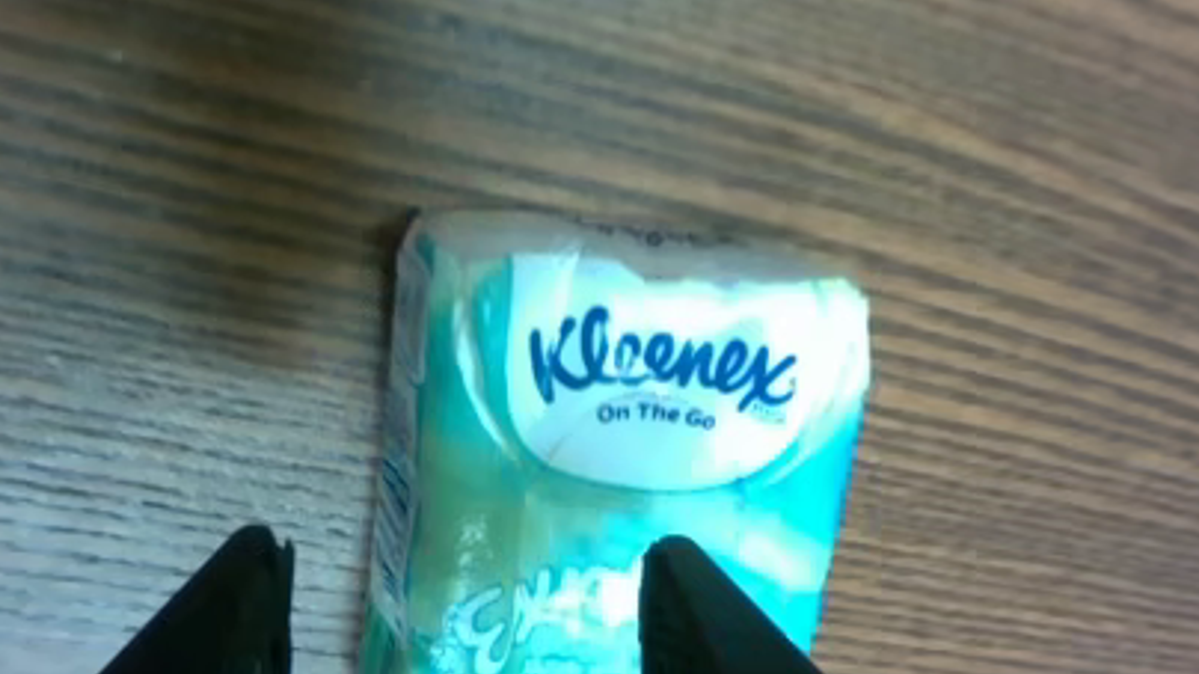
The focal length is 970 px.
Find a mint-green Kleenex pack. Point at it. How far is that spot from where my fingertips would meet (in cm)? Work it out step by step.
Where the fingertips would meet: pixel (490, 583), depth ≈ 9.5 cm
Mint-green Kleenex pack: pixel (630, 366), depth ≈ 10.0 cm
Ahead = object depth - fingertip depth = 10.0 - 9.5 = 0.5 cm
Right of the fingertips ≈ 1.5 cm
Down from the fingertips ≈ -2.1 cm
Distance = sqrt(ahead^2 + right^2 + down^2) = sqrt(0.5^2 + 1.5^2 + (-2.1)^2) = 2.6 cm
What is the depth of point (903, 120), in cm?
12.9
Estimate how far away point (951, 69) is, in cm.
12.9
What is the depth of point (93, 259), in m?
0.11
